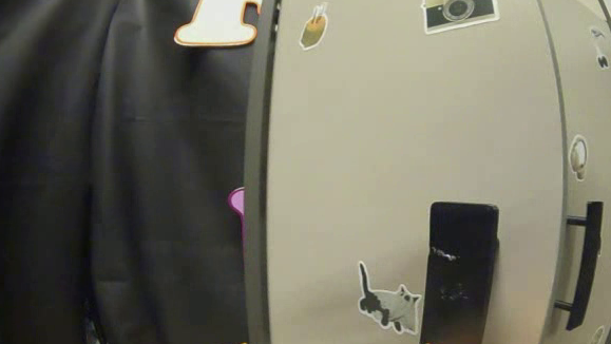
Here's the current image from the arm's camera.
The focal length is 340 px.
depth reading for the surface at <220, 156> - 67.9 centimetres
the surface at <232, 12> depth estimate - 66.4 centimetres
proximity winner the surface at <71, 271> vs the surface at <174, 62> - the surface at <71, 271>
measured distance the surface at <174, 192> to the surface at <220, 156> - 12.8 centimetres
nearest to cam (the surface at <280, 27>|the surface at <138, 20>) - the surface at <280, 27>
